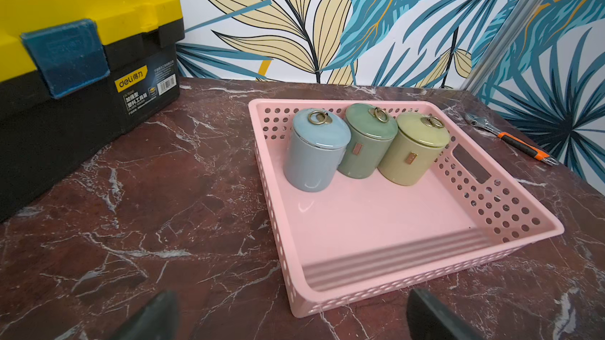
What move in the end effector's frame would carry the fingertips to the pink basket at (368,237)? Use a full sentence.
The hand-frame displacement from the fingertips to the pink basket at (368,237) is 102 mm right, 142 mm down and 183 mm forward.
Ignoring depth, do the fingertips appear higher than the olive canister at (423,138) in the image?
No.
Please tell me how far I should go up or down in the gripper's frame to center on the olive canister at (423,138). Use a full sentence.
The gripper's vertical error to the olive canister at (423,138), expressed in its own frame, is 40 mm down.
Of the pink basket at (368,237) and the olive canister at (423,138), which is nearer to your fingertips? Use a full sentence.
Looking at the pink basket and the olive canister at (423,138), the one closer to the robot's fingers is the pink basket.
